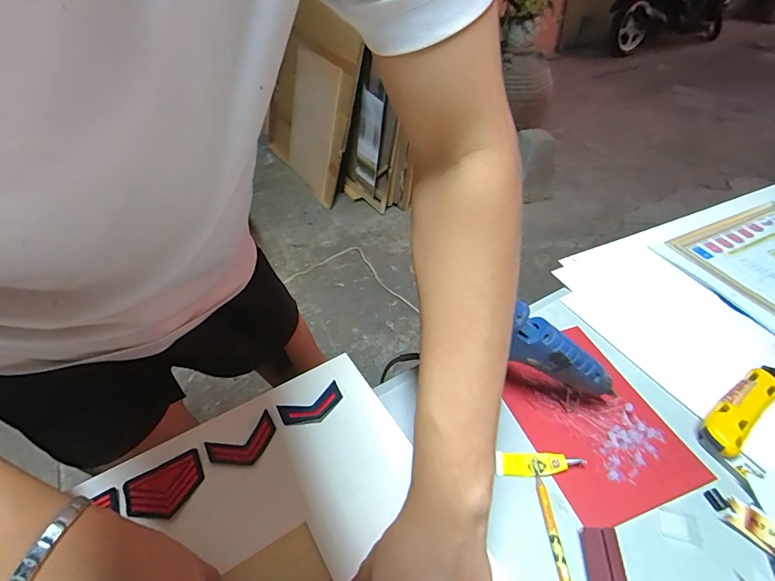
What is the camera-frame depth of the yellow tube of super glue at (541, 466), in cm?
38.5
